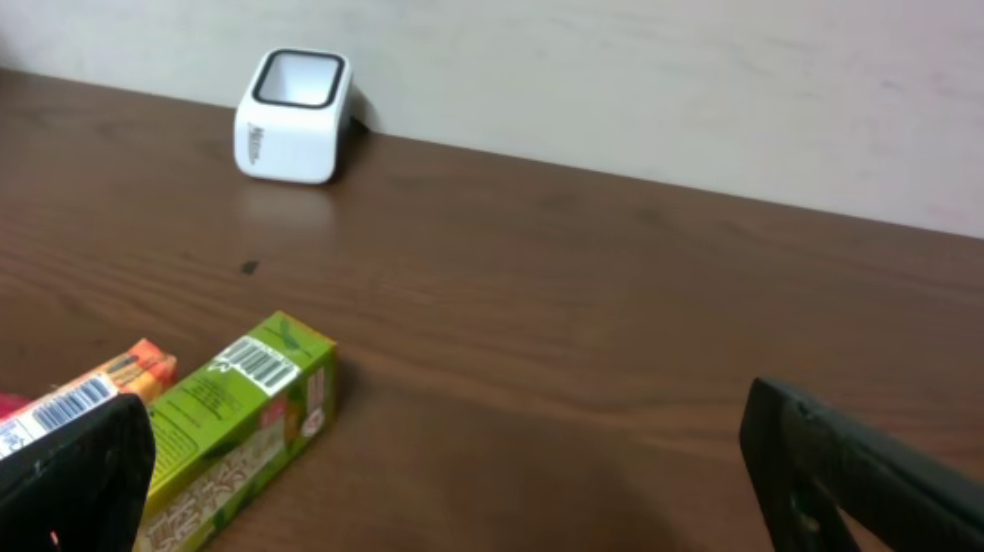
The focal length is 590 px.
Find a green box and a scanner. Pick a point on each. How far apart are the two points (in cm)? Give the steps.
Green box: at (233, 428), depth ≈ 21.7 cm
Scanner: at (293, 118), depth ≈ 47.5 cm
Offset across the image ≈ 16.7 cm
Depth offset = 47.5 - 21.7 = 25.8 cm
Distance = √(offset across the image² + depth offset²) = √(16.7² + 25.8²) = 30.7 cm
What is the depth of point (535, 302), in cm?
39.5
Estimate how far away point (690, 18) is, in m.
0.495
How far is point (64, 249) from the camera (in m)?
0.394
